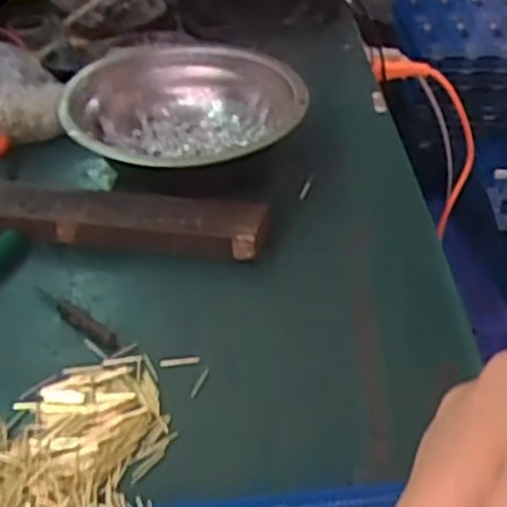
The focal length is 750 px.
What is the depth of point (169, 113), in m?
0.40
